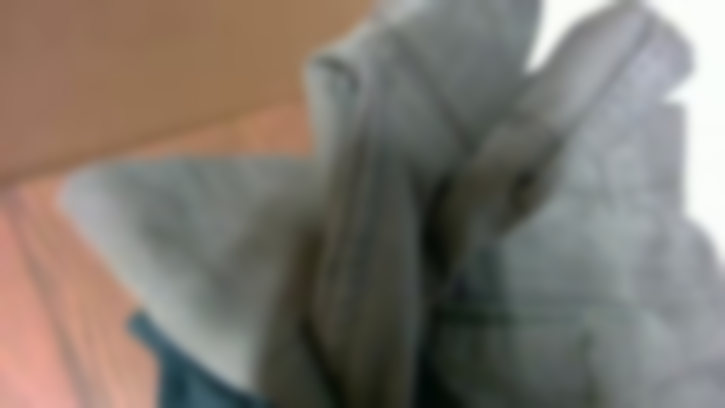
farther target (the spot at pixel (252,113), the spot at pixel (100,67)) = the spot at pixel (252,113)
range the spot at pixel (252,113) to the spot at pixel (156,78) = 95 millimetres
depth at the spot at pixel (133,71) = 333 millimetres
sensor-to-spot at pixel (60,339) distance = 269 millimetres
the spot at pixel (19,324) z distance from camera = 267 millimetres
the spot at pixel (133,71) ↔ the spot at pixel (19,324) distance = 223 millimetres
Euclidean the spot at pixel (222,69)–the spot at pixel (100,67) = 103 millimetres
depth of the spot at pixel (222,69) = 370 millimetres
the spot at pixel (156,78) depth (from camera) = 345 millimetres
